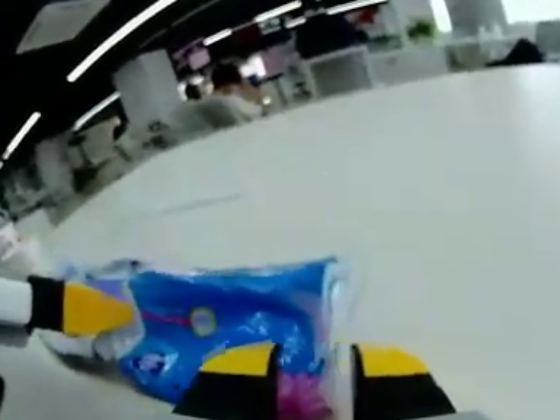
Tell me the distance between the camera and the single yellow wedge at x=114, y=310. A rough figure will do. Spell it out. one hundred fifty-nine millimetres
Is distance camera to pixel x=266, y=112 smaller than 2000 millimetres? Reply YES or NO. NO
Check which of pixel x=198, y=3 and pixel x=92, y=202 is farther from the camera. pixel x=198, y=3
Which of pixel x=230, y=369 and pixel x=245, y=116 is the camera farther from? pixel x=245, y=116
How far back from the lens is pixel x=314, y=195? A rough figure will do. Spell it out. three hundred four millimetres
